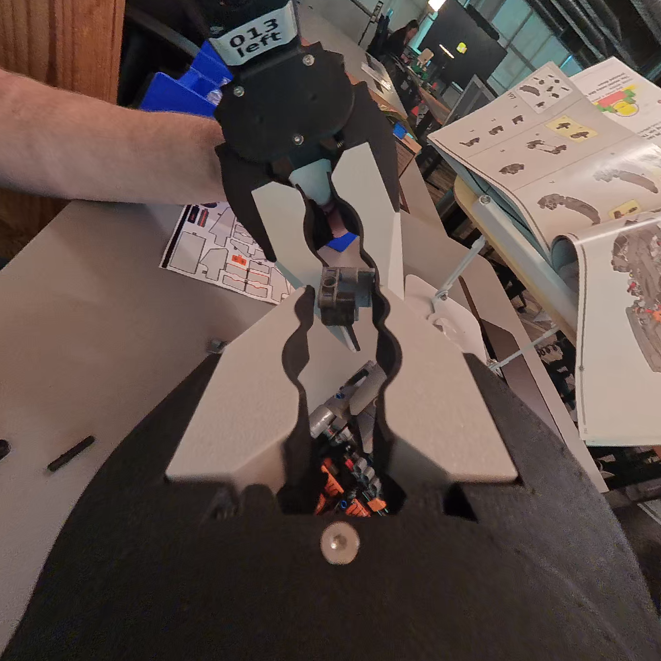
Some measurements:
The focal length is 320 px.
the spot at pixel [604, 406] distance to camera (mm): 292
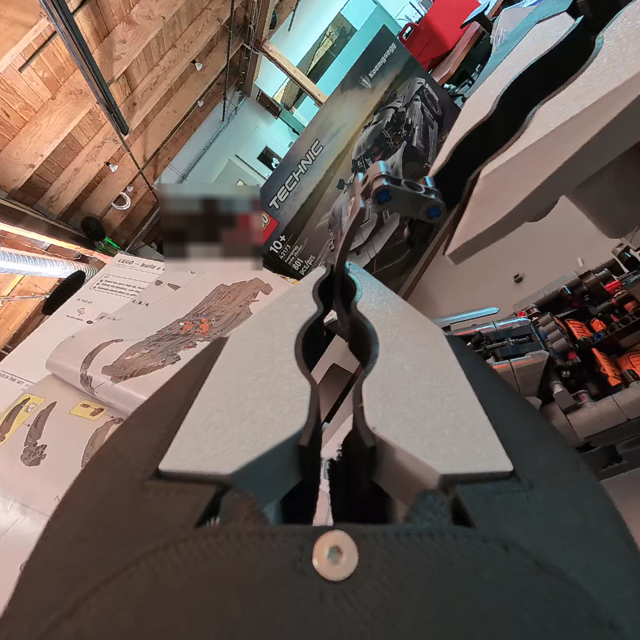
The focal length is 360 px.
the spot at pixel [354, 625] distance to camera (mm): 45
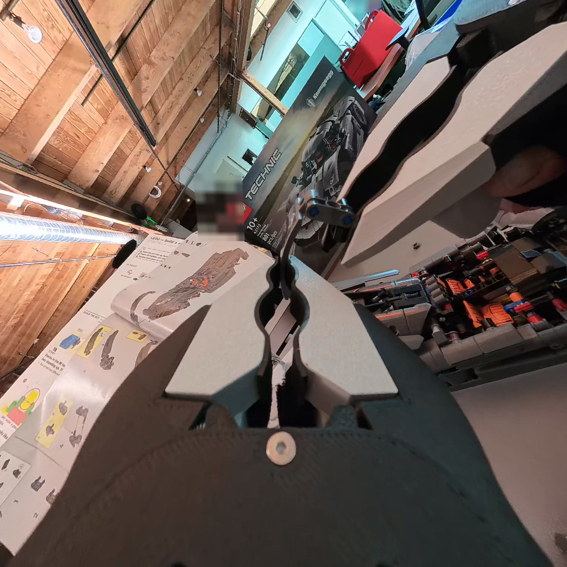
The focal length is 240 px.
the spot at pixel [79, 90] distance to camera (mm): 2635
